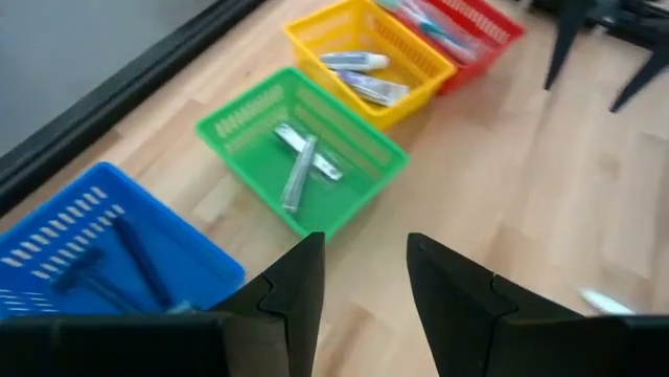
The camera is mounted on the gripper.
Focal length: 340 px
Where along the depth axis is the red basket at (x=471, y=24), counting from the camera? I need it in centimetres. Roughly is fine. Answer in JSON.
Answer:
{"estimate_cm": 42}
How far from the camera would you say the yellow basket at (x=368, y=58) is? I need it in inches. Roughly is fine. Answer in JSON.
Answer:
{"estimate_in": 15}
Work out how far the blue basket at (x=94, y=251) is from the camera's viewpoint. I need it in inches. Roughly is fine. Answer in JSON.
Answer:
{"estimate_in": 11}
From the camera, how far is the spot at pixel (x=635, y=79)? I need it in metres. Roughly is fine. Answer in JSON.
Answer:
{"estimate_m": 0.19}
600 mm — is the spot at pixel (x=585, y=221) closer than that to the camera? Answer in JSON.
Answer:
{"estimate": true}
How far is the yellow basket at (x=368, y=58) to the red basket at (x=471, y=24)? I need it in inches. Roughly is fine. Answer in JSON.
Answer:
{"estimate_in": 6}
